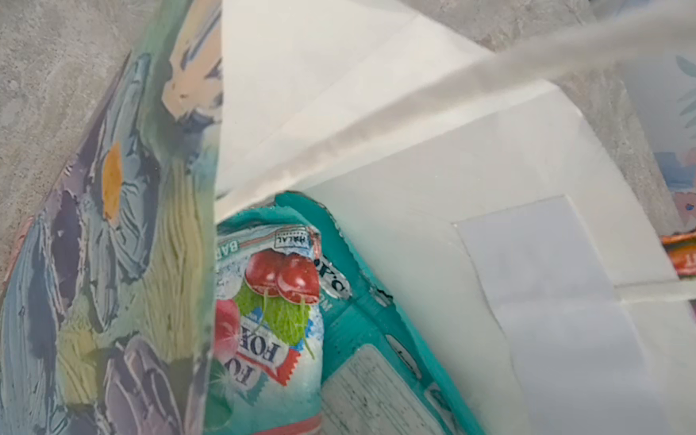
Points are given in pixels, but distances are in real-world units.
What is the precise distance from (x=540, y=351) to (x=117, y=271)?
16.6 centimetres

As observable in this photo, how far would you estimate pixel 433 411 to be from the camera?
23.8 centimetres

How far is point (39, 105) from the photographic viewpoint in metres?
0.325

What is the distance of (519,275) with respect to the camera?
0.220 metres

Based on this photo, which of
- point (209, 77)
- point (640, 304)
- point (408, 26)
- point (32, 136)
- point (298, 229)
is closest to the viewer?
point (209, 77)

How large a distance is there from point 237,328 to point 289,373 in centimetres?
2.6

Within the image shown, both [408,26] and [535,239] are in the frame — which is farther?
[535,239]

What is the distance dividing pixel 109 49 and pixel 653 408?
1.189 feet

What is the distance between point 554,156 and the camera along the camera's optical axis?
7.54 inches

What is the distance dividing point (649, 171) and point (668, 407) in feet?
2.216

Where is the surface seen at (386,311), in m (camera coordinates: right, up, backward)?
(0.013, -0.038, -0.244)

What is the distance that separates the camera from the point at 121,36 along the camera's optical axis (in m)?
0.380

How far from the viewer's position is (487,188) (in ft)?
0.681

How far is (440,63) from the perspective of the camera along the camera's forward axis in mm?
166

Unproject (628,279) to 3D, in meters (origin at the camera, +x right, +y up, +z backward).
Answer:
(0.084, -0.018, -0.204)

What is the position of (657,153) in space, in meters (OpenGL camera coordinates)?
(0.399, 0.085, -0.881)

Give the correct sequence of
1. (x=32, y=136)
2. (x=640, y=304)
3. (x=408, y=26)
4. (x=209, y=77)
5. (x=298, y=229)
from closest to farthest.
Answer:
(x=209, y=77)
(x=408, y=26)
(x=640, y=304)
(x=298, y=229)
(x=32, y=136)

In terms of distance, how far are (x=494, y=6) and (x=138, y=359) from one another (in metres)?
0.697

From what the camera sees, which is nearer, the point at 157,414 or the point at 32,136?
the point at 157,414

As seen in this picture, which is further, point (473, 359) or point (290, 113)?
point (473, 359)

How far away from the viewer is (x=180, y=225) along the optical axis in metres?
0.088

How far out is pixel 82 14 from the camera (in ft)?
1.192

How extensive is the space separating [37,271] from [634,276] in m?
0.194
